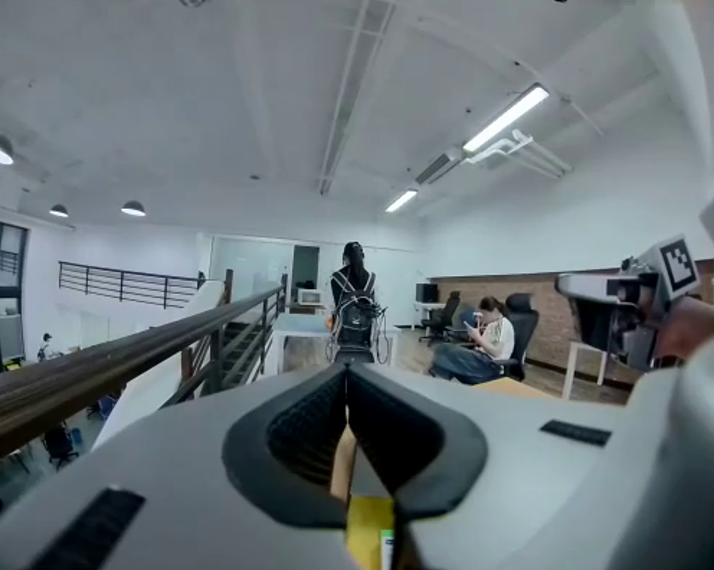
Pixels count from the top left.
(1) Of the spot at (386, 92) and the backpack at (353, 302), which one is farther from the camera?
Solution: spot at (386, 92)
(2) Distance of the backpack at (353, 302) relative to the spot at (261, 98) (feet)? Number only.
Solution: 9.2
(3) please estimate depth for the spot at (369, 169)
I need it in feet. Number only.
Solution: 12.6
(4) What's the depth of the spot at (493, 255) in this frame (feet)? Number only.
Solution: 12.0
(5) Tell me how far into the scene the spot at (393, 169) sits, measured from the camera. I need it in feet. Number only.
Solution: 12.4
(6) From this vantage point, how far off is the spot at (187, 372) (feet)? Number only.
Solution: 8.7
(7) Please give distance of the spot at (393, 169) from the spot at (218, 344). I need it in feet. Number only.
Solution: 13.3
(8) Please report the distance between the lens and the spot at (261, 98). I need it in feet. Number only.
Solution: 6.6
